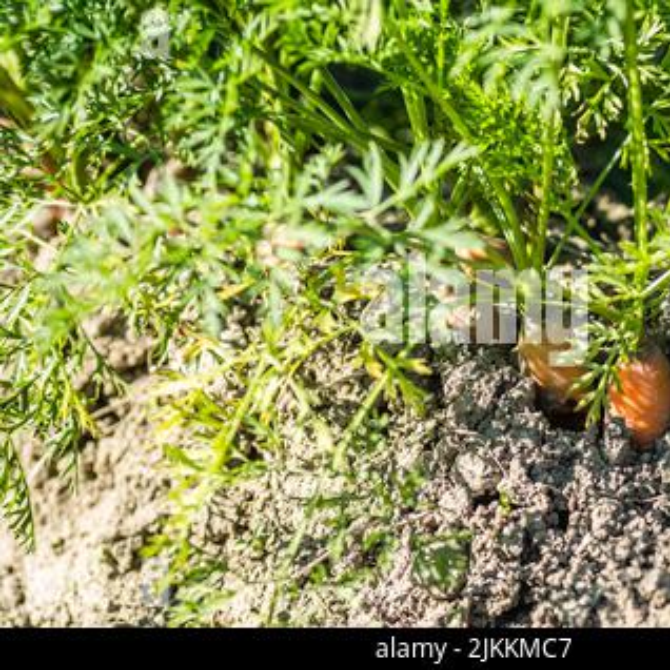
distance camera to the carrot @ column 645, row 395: 79.8 centimeters
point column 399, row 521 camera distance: 78.2 centimeters
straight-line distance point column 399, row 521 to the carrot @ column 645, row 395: 13.3 centimeters
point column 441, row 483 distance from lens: 79.5 centimeters
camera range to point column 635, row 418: 80.1 centimeters
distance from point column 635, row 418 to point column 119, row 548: 27.2 centimeters
